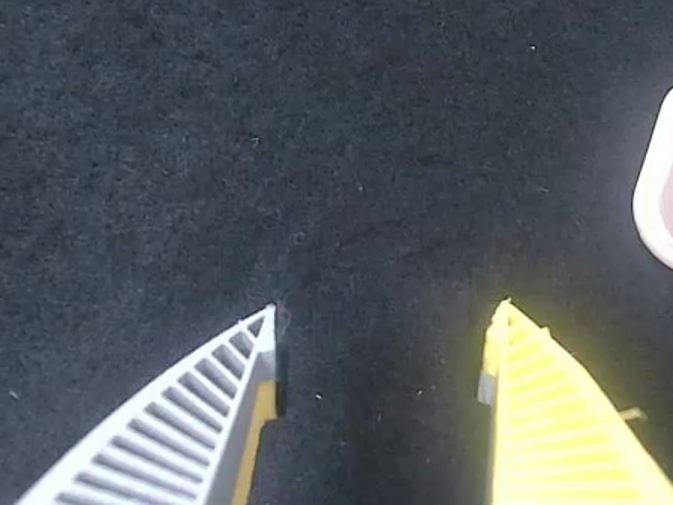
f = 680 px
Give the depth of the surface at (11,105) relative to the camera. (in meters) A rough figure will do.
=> 0.18
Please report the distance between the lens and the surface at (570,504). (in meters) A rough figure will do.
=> 0.09
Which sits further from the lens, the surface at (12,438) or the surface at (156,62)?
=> surface at (156,62)
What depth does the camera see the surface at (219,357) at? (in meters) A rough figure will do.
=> 0.12
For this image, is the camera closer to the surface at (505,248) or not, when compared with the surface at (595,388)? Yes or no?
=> no
